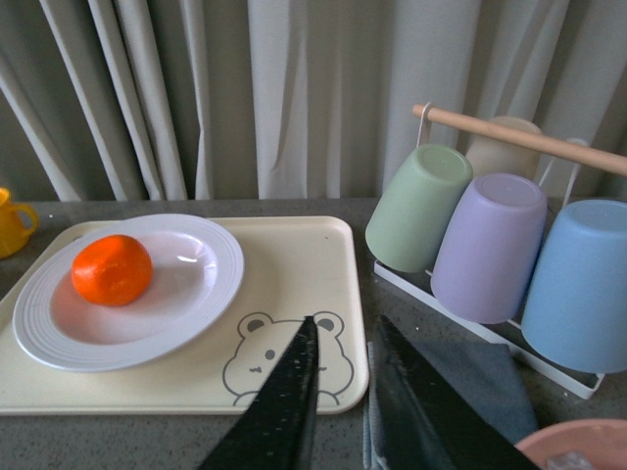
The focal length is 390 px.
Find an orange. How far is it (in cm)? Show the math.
Position in the image: (112, 269)
Endpoints: (94, 242), (130, 302)
Span in the image = √((130 - 94)² + (302 - 242)²) = 70 px
Physical span ≈ 7.1 cm
Distance = focal length × physical span / span in the image = 390 × 7.1 / 70 = 39.6 cm
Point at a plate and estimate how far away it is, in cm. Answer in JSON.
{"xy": [71, 333], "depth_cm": 36.1}
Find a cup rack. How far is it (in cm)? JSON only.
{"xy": [504, 333], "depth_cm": 35.5}
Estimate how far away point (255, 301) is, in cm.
41.3
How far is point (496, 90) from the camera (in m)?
0.46
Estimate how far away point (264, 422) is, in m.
0.06
